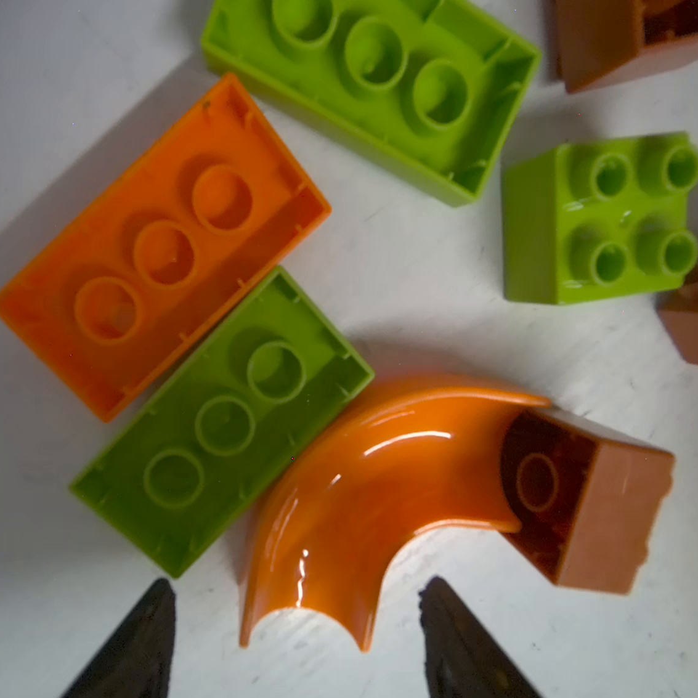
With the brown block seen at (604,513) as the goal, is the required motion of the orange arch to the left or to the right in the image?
Right.

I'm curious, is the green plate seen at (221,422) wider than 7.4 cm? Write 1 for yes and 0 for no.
0

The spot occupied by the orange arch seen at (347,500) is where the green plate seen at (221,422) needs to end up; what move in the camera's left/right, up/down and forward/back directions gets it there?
Right 3.0 cm, down 1.9 cm, forward 0.8 cm.

